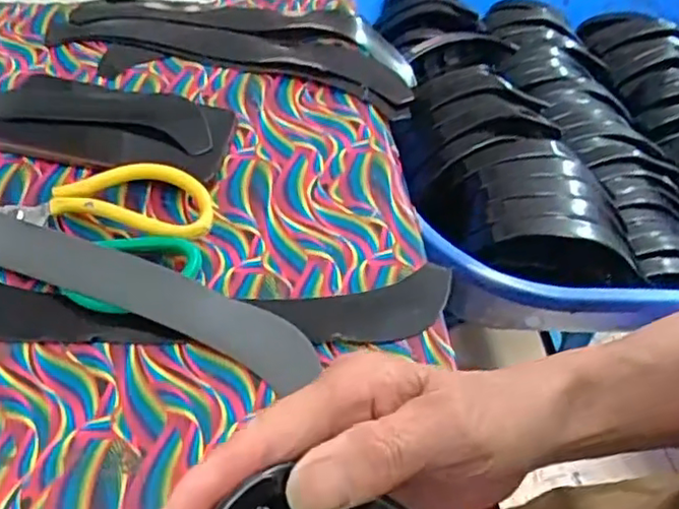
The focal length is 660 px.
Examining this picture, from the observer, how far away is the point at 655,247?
62.9 centimetres

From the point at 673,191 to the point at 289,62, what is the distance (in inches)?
16.90

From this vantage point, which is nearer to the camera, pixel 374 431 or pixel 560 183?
pixel 374 431

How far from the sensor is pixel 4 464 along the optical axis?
1.010 feet

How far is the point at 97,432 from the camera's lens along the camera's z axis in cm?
32.3

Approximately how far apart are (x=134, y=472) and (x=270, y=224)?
0.177m

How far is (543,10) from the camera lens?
93.0 cm

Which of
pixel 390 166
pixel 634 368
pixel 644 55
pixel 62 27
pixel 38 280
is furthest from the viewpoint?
pixel 644 55

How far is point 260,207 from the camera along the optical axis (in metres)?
0.431

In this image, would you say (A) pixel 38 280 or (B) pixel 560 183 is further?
(B) pixel 560 183

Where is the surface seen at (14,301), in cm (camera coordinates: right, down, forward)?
(-19.0, 2.8, 36.8)

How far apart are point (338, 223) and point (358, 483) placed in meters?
0.237

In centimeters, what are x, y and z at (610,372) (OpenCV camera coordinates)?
(11.9, 5.2, 30.9)

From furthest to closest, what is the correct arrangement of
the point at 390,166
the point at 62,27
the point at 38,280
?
1. the point at 62,27
2. the point at 390,166
3. the point at 38,280

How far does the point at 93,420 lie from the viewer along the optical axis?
1.071 feet

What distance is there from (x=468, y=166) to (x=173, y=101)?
0.799 feet

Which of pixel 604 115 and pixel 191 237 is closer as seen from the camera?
pixel 191 237

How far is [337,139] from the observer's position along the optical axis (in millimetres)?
481

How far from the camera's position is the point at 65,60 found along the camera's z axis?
50.9 centimetres

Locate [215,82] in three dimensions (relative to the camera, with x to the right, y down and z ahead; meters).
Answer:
(-0.099, -0.137, 0.517)

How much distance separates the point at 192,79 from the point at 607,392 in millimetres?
373

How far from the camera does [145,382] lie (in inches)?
13.54

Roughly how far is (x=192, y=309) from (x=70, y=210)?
0.110m
